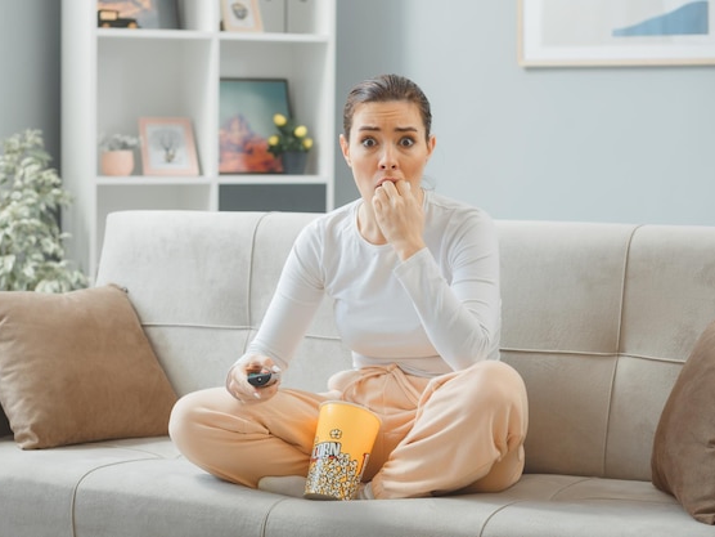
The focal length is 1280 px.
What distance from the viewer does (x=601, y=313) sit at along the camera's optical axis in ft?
8.24

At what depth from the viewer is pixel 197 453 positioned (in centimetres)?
232

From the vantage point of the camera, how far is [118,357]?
9.13 ft

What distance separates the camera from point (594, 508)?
7.04 feet

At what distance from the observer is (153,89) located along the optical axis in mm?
4481

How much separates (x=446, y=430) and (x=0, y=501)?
2.92 ft

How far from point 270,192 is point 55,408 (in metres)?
2.09

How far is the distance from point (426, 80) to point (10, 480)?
99.2 inches

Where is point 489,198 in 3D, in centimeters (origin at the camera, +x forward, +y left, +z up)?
(444, -46, 24)

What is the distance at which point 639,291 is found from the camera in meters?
2.49

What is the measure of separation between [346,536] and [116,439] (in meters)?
0.81

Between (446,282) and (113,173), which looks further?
(113,173)

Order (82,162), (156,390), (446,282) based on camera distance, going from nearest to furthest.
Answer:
(446,282) → (156,390) → (82,162)

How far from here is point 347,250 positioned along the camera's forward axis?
7.99 feet

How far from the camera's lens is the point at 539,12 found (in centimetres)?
427

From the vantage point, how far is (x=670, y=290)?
2.46 metres

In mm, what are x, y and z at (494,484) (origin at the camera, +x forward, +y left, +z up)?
(2284, -243, -384)

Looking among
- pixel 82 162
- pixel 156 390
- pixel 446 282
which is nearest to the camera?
pixel 446 282

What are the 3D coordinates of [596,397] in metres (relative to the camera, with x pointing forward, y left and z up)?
(2.49, -0.46, -0.25)

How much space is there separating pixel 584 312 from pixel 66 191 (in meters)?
2.22

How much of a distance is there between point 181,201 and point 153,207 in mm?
104

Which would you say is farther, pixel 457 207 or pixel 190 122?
pixel 190 122

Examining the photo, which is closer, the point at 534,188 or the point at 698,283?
the point at 698,283
